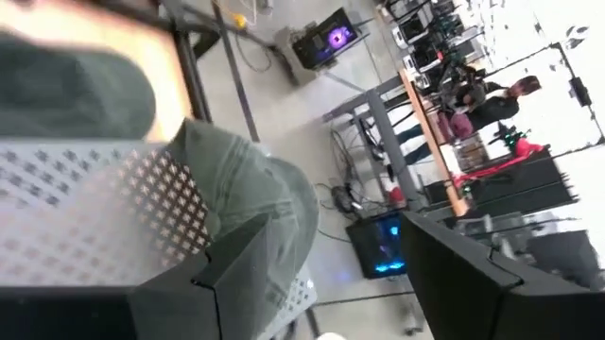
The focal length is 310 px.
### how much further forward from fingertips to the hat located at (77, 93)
0.237m

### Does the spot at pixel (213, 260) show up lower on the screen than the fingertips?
yes

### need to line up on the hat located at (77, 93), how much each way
left 0.254m; up 0.022m

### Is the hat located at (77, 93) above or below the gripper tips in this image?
above

